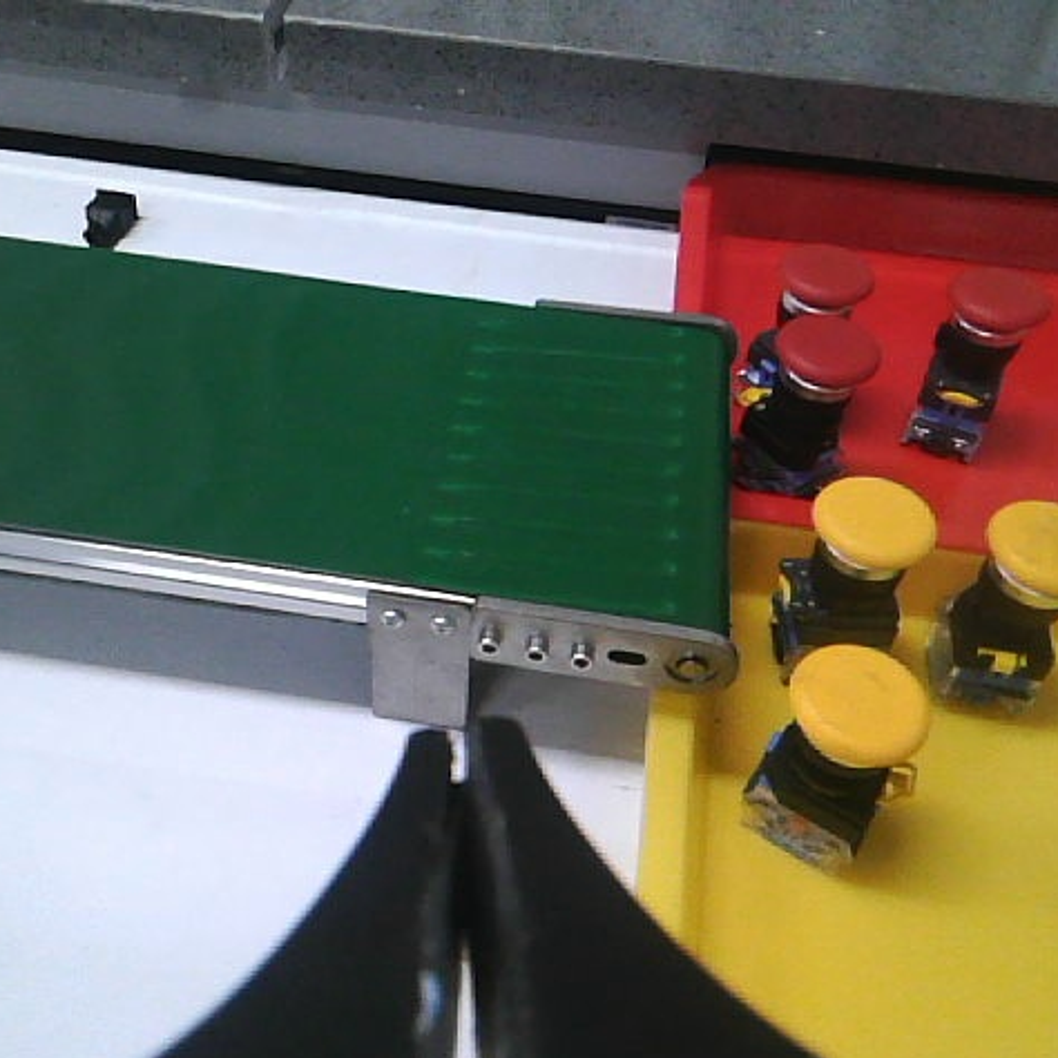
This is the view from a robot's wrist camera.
- the yellow button seen at (x=858, y=704) measured width: 36 mm
- nearest pick (the red button seen at (x=824, y=351), the yellow button seen at (x=858, y=704)): the yellow button
- estimated width of the red button seen at (x=824, y=351): 36 mm
- depth reading for the yellow tray: 336 mm
